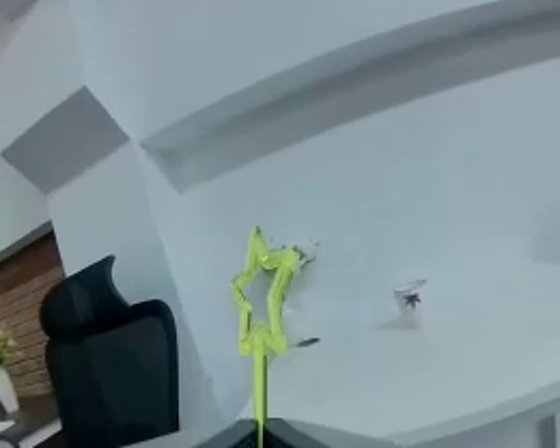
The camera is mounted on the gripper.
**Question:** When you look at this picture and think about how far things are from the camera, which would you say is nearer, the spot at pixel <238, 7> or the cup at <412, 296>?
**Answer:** the cup at <412, 296>

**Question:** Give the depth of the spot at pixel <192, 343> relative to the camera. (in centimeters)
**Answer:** 81.3 centimeters from the camera.

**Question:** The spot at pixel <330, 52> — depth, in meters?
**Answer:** It's 0.824 meters away.

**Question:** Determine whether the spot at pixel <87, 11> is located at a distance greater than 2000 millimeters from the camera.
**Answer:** No.

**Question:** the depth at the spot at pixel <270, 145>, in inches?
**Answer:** 39.7 inches or so.

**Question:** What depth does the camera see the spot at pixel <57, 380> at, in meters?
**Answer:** 0.743 meters from the camera.

